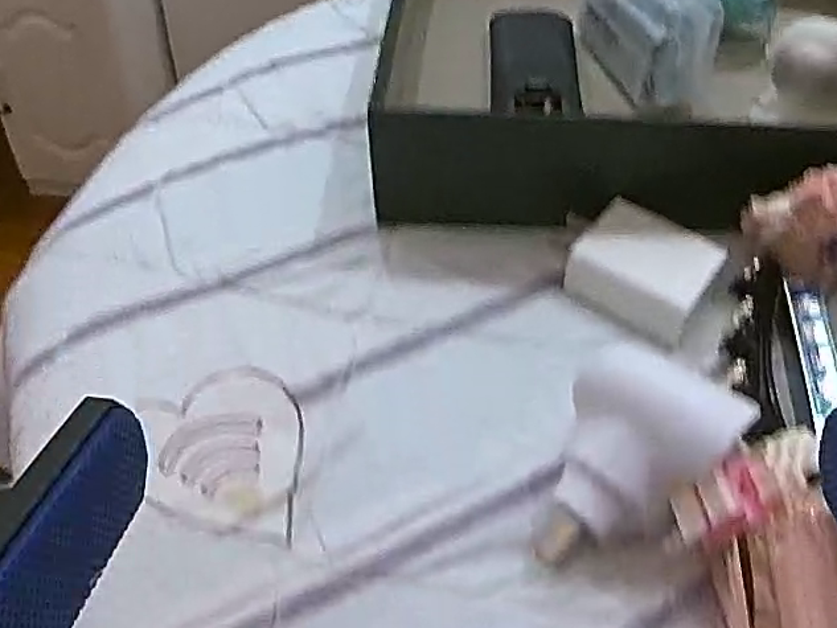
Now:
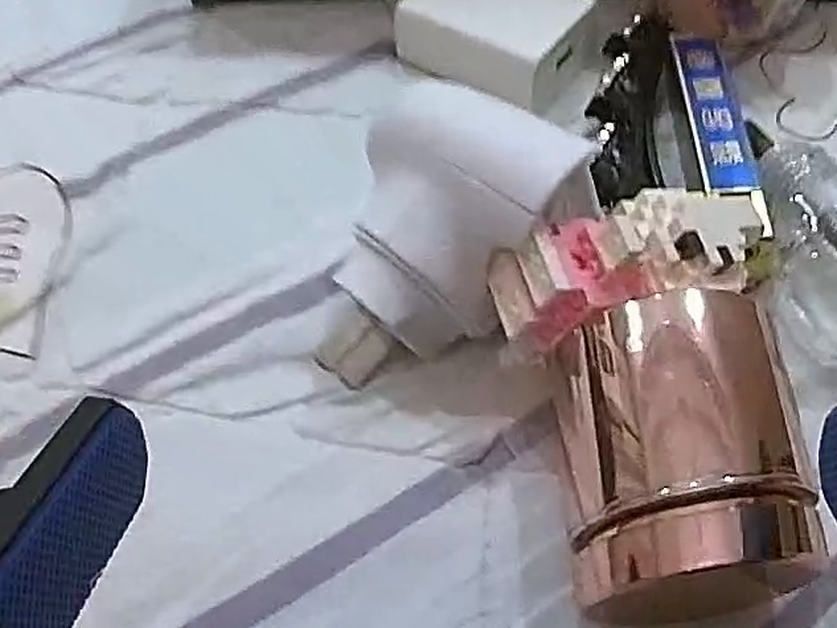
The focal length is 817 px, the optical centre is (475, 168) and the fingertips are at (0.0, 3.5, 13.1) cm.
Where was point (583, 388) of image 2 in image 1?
[737, 576]
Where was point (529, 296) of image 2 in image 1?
[705, 515]
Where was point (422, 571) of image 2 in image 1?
out of view
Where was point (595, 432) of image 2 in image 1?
[747, 607]
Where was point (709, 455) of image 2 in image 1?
[824, 622]
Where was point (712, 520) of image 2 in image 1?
out of view
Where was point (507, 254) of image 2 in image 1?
[690, 484]
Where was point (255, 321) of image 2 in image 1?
[476, 518]
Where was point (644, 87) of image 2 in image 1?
[761, 322]
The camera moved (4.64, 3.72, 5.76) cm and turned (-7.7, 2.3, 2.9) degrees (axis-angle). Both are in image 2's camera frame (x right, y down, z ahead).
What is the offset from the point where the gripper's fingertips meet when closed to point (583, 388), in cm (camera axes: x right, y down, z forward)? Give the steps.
Match in image 1: (737, 576)
Lens distortion: too large to triangulate
Estimated depth ≈ 14.1 cm
Right of the camera = (x - centre x) × depth / focal length = (583 - 475) × 14.1 / 817 = 1.9 cm
Down from the camera = (y - centre y) × depth / focal length = (388 - 168) × 14.1 / 817 = 3.8 cm
Offset = (right, down, depth) - fingertips = (1.9, 3.8, 14.1) - (0.0, 3.5, 13.1) = (1.9, 0.3, 1.0) cm
Is that point where the fingertips would close? maybe
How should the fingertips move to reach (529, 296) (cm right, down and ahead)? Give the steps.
Match in image 1: (705, 515)
Lens distortion: too large to triangulate
Estimated depth ≈ 15.1 cm
Right of the camera = (x - centre x) × depth / focal length = (529 - 475) × 15.1 / 817 = 1.0 cm
Down from the camera = (y - centre y) × depth / focal length = (296 - 168) × 15.1 / 817 = 2.4 cm
Offset = (right, down, depth) - fingertips = (1.0, 2.4, 15.1) - (0.0, 3.5, 13.1) = (1.0, -1.1, 2.0) cm
Is that point where the fingertips would close? no
